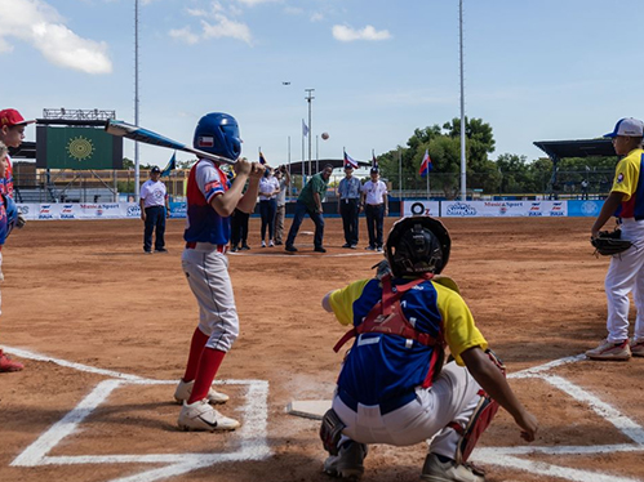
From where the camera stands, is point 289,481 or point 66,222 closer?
point 289,481

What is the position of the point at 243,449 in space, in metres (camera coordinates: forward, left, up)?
(4.19, 0.46, -1.22)

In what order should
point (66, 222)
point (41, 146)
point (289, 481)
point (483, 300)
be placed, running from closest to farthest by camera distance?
point (289, 481) → point (483, 300) → point (66, 222) → point (41, 146)

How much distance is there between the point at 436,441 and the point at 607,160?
73346mm

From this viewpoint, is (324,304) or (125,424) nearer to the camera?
(324,304)

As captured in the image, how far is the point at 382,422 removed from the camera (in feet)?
11.1

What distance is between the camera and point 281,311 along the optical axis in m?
9.16

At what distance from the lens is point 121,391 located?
18.0ft

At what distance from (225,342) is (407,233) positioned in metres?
1.78

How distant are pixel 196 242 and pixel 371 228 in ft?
43.5

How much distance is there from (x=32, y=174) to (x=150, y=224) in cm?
3996

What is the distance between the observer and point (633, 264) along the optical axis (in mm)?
6177

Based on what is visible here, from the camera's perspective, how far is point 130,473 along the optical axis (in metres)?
3.82

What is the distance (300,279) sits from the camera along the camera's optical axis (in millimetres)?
12437

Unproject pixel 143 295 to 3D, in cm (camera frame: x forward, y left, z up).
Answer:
(1053, 261, -80)

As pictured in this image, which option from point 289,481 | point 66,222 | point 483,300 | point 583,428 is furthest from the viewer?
point 66,222

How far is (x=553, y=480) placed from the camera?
12.1ft

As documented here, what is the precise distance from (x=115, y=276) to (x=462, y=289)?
6.19 m

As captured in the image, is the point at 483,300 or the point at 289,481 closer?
the point at 289,481

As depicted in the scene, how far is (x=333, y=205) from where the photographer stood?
42.3 m

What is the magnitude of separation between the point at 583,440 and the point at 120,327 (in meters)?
5.39

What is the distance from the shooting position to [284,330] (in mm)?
7878

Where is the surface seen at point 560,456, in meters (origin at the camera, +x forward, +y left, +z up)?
(4.02, -1.33, -1.21)
